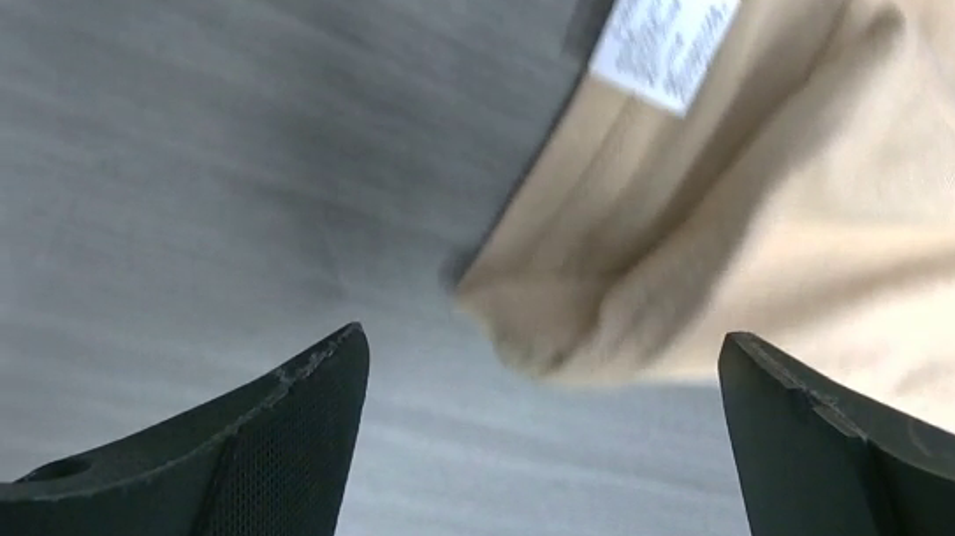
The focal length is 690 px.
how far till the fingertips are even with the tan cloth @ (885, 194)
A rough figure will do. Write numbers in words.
Seven centimetres.
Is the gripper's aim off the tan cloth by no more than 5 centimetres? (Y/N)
N.
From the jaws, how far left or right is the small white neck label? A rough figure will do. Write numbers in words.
Right by three centimetres.
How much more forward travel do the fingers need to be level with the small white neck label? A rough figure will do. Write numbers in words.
Seven centimetres.
